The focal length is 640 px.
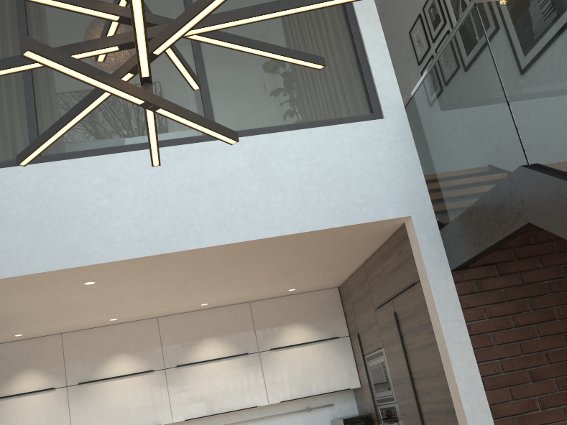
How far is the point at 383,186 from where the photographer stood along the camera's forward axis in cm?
418

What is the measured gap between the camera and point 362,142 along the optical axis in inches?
168

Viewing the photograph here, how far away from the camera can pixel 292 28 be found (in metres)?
4.54

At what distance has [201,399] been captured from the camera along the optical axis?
5.56 m

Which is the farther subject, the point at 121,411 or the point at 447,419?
the point at 121,411

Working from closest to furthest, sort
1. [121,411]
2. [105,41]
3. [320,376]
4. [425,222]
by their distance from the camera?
1. [105,41]
2. [425,222]
3. [121,411]
4. [320,376]

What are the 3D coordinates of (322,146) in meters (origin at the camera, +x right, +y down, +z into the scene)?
(0.25, -0.44, 4.22)

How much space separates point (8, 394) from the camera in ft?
17.5

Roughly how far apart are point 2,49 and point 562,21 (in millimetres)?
3350

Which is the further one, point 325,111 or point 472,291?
point 325,111

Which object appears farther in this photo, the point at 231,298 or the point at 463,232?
the point at 231,298

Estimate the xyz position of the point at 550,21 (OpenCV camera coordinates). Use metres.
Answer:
(1.16, -0.83, 2.86)

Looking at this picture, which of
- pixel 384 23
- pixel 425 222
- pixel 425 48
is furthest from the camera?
pixel 384 23

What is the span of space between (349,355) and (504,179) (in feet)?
9.89

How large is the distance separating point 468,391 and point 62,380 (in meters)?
3.46

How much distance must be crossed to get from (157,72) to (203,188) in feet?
2.96

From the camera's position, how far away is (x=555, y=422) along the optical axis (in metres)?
3.84

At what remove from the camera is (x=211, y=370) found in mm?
5657

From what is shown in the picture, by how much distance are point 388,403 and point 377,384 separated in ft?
4.44

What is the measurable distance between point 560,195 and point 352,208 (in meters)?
1.44

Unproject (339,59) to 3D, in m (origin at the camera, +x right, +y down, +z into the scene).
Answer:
(0.39, -1.07, 4.51)

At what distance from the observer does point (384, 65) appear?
4.49m

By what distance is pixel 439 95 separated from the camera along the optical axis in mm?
3975
